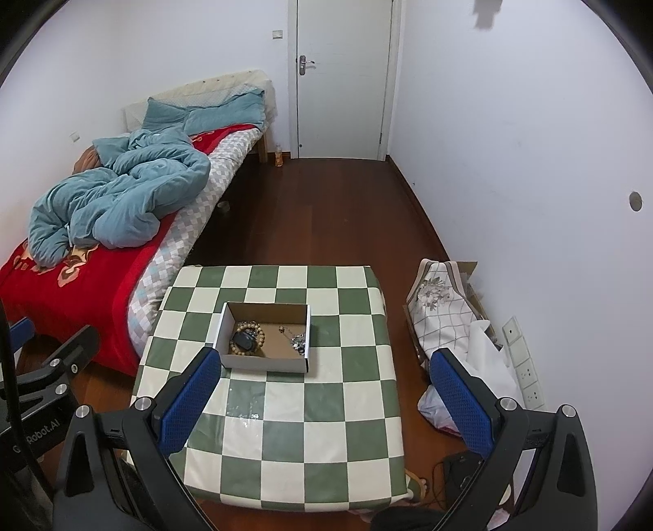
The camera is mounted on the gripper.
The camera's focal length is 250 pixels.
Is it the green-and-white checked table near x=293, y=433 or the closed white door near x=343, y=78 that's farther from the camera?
The closed white door
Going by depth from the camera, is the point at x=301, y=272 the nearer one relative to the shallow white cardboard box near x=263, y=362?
No
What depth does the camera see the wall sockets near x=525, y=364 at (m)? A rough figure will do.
0.62 m
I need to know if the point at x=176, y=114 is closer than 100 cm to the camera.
No
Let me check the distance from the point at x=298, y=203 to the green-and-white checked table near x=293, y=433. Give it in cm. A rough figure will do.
155 cm
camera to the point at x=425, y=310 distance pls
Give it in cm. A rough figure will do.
84 cm
